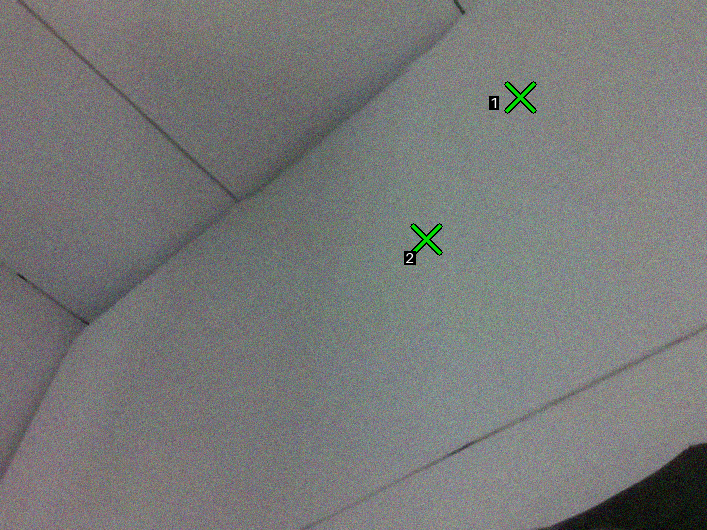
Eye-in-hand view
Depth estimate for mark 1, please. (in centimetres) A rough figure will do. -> 57 cm.
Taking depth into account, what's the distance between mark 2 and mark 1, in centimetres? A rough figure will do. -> 15 cm.
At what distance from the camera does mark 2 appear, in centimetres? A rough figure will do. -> 52 cm.
